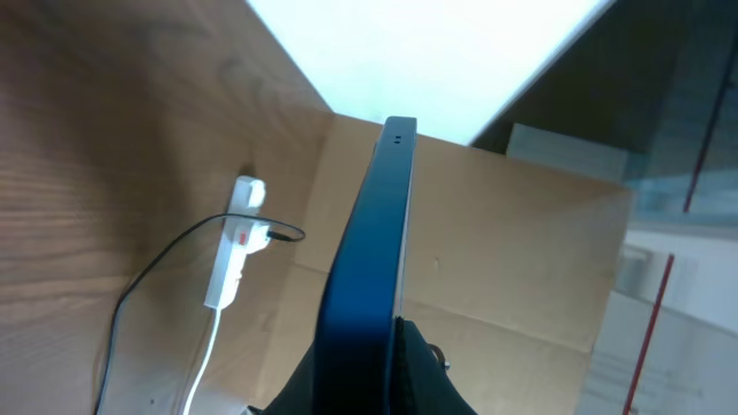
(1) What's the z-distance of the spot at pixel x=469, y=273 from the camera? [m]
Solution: 0.939 meters
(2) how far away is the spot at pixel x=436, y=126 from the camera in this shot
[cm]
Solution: 81.0 centimeters
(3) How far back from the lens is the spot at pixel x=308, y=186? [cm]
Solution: 95.1 centimeters
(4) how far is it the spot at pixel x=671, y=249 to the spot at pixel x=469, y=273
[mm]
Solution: 2338 millimeters
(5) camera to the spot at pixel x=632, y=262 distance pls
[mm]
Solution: 3032 millimeters
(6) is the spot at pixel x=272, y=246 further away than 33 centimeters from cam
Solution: Yes
